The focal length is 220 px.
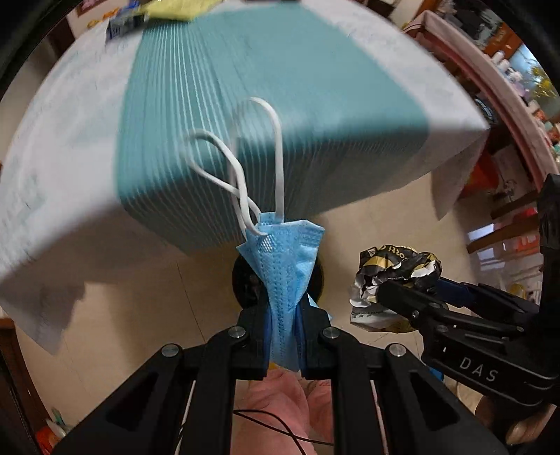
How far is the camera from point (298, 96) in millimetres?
111

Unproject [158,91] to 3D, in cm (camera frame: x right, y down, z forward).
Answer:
(-8.1, -9.8, 10.3)

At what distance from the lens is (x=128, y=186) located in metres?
0.088

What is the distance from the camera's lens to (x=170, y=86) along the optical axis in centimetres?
10.5

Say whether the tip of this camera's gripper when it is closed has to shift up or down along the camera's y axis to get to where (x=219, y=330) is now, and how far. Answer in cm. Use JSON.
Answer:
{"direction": "down", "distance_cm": 28.6}

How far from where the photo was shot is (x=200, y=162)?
0.314 ft

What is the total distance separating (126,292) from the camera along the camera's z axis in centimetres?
64.6

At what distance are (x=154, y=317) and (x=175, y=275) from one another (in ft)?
0.596

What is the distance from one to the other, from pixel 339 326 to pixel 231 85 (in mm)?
778

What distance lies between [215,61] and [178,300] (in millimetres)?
727

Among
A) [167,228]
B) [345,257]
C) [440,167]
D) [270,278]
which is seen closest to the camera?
[270,278]

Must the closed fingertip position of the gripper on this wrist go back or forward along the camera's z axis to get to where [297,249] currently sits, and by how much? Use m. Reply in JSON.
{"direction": "back", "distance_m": 0.038}

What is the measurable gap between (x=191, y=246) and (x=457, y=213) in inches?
51.90

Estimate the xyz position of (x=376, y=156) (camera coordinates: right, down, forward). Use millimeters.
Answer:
(73, -60, 141)

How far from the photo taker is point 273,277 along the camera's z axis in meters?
0.089

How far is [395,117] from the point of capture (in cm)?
11.9

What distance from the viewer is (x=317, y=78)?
0.388 feet

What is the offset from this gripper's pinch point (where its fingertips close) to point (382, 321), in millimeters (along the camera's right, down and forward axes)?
(75, 26, 4)

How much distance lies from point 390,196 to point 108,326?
1.315 metres

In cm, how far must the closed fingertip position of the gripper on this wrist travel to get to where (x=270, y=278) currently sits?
4.5

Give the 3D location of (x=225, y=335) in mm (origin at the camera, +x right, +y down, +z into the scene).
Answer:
(-20, 36, 71)

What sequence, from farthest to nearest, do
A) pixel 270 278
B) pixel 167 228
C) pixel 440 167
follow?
pixel 440 167
pixel 167 228
pixel 270 278

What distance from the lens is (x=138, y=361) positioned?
0.593m

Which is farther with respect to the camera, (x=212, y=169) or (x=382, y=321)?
(x=382, y=321)

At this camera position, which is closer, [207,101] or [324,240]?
[207,101]

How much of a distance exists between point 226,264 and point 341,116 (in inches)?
26.34
